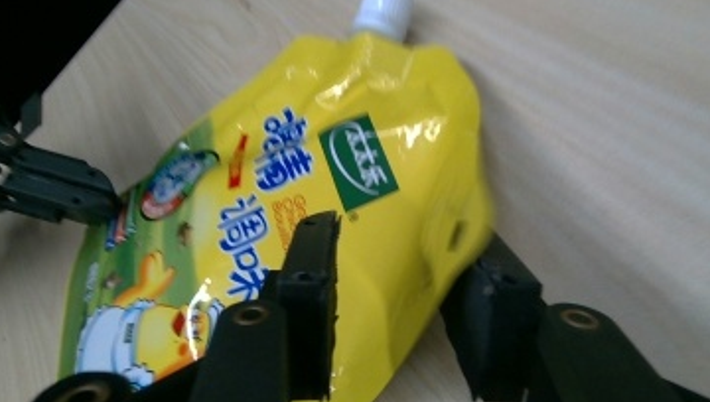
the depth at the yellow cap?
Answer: Yellow cap not visible
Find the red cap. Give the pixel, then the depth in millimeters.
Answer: Can't see any red cap
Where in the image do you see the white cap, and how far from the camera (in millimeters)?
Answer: (381, 4), 164 mm
